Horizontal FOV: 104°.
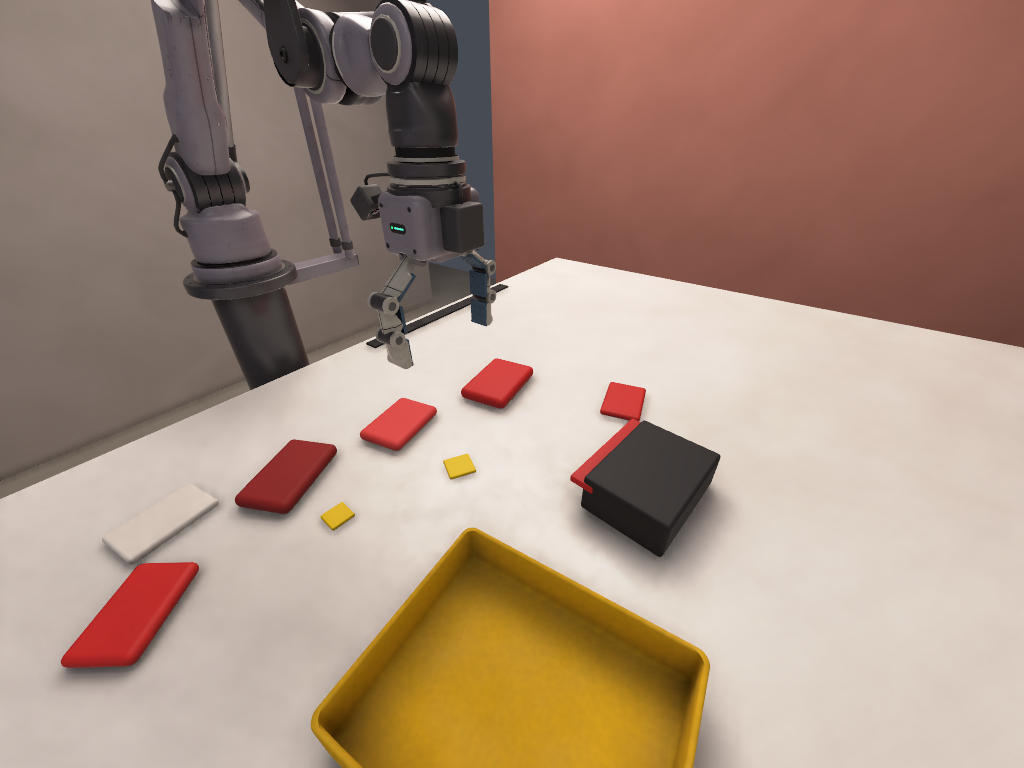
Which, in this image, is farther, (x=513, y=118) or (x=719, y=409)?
(x=513, y=118)

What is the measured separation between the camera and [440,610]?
0.359 metres

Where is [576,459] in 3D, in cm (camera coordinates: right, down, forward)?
(8.6, 10.0, 53.1)

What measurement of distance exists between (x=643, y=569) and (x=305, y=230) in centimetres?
229.4

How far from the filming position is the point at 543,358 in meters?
0.760

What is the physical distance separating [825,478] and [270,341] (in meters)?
0.876

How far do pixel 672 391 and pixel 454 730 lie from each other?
1.780 feet

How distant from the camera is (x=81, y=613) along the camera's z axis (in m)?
0.365

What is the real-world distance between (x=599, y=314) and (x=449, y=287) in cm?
250.1

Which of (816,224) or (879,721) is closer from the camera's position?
(879,721)

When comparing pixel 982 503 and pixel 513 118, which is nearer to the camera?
pixel 982 503

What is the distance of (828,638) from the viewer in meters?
0.346

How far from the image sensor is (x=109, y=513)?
0.459 m

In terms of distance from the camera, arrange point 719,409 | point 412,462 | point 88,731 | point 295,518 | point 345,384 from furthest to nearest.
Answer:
1. point 345,384
2. point 719,409
3. point 412,462
4. point 295,518
5. point 88,731

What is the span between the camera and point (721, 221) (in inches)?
59.91

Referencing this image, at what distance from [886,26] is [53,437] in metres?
3.103

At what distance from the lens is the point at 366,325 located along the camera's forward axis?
8.454ft

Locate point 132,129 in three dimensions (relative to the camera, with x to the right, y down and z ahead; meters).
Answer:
(-1.401, -0.939, 1.474)

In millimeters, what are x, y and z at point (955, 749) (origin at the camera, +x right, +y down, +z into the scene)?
(316, 260, 285)

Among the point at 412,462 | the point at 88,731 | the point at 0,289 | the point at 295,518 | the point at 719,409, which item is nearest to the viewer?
the point at 88,731

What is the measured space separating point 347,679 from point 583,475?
28.0 cm

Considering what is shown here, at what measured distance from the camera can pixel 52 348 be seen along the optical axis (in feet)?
4.892

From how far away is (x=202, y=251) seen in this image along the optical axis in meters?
0.620
